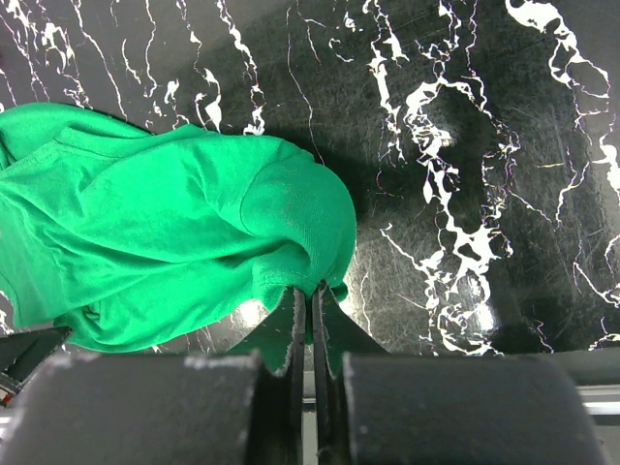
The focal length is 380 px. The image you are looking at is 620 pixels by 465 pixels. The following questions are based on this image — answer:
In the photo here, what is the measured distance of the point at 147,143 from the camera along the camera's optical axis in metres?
0.350

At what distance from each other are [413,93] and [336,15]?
0.262 ft

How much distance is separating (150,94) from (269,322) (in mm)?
323

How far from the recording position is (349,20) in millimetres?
272

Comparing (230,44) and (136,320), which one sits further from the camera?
(136,320)

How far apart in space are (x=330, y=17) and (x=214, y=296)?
10.18 inches

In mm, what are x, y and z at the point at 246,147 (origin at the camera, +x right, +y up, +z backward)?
(-54, 71, -303)

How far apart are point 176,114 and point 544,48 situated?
29.0cm

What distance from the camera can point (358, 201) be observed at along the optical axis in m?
0.304

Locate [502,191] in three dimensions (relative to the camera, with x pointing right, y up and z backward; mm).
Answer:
(132, 32, -265)

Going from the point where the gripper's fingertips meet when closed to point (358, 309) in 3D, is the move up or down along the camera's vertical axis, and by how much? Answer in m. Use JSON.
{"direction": "down", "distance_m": 0.044}

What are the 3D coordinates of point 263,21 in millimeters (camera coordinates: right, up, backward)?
(-39, 167, -293)

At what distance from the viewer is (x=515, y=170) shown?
259mm

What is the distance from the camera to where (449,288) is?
11.64 inches

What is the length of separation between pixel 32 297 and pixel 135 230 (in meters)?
0.206

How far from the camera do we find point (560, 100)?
0.788 ft

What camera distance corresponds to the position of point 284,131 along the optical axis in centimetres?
31.0

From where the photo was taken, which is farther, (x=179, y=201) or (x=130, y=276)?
(x=130, y=276)

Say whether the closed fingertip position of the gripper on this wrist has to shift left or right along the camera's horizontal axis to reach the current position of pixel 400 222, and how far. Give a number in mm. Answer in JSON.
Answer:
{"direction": "right", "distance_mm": 69}

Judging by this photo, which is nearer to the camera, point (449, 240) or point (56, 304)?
point (449, 240)

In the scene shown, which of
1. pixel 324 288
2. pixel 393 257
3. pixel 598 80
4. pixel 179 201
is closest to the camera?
pixel 324 288

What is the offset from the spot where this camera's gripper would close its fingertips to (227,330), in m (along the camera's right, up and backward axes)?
(-0.087, -0.077, -0.239)

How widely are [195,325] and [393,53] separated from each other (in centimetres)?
30.1

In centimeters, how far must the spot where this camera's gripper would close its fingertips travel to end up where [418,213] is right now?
16.7

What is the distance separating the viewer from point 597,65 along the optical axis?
0.229 metres

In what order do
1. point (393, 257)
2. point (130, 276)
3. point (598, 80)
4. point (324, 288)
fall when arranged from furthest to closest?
point (130, 276) > point (393, 257) > point (598, 80) > point (324, 288)

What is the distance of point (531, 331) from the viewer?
0.283 meters
